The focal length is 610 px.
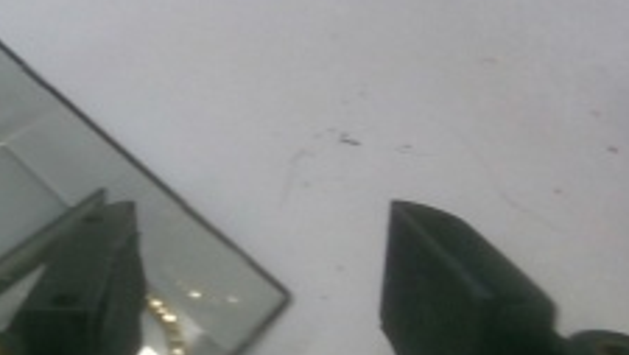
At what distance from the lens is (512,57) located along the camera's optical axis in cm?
31.6

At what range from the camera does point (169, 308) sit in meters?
0.172

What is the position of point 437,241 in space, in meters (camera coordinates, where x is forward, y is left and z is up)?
(0.088, -0.017, -0.009)

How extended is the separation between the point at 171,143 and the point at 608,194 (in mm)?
180

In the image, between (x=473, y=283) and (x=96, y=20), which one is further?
(x=96, y=20)

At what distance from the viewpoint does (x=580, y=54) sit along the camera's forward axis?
0.337 m

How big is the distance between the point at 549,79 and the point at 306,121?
136mm

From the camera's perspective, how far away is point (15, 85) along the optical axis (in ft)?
0.533

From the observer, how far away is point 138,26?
24.6cm

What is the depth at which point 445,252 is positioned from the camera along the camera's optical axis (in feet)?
0.280

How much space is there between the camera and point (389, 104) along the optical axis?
0.265 meters

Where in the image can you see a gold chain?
(169,328)

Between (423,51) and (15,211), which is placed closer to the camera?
(15,211)

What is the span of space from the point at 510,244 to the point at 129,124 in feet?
0.477

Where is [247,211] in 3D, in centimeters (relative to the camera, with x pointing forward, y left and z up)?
(20.6, 2.3, -1.1)

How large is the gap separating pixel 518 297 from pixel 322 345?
0.381ft

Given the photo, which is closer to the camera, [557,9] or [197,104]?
[197,104]

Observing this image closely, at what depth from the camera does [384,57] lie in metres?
0.285
